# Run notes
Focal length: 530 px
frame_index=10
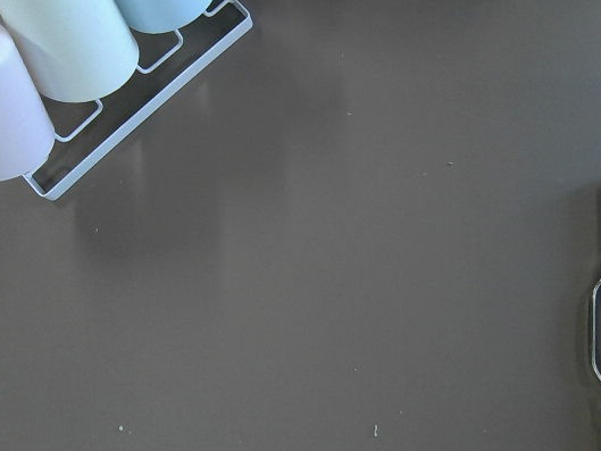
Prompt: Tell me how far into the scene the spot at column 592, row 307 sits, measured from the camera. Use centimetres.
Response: Estimated at 37 cm.

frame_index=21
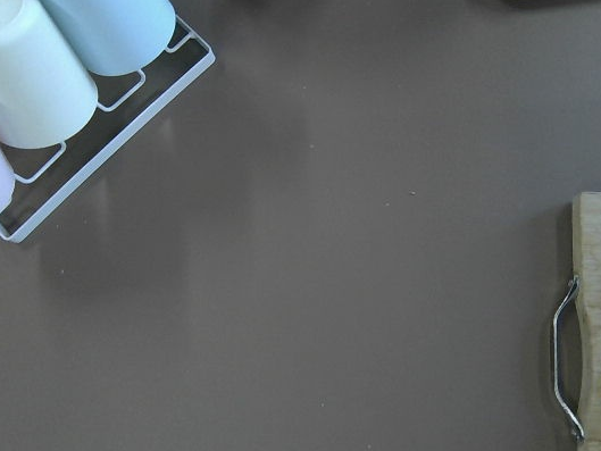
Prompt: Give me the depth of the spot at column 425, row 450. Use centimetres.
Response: Approximately 37 cm.

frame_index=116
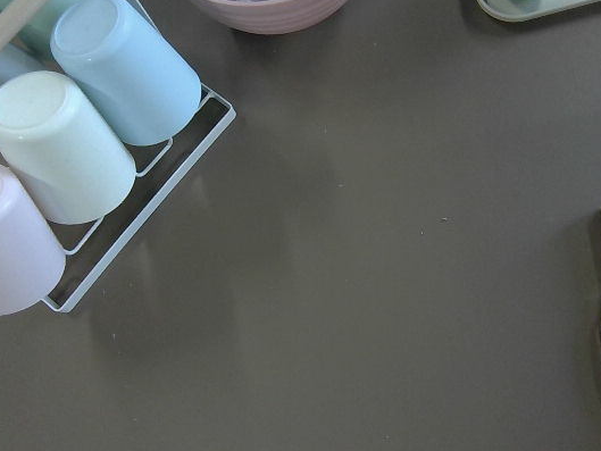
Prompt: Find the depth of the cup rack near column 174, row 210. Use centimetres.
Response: 45 cm, roughly.

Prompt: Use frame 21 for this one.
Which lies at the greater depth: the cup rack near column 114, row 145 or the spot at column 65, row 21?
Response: I think the cup rack near column 114, row 145.

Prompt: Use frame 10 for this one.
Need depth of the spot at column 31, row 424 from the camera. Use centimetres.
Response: Looks like 40 cm.

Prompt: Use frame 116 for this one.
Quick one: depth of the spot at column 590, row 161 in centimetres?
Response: It's 42 cm away.

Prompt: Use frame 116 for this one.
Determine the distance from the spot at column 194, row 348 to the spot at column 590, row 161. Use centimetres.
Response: Around 35 cm, point to point.

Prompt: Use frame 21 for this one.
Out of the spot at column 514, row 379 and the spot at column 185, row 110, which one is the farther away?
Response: The spot at column 185, row 110 is the more distant one.

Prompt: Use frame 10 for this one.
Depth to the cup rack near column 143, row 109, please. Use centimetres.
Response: Close to 43 cm.

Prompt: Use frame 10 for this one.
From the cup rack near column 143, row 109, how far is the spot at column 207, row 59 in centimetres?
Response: Roughly 7 cm.

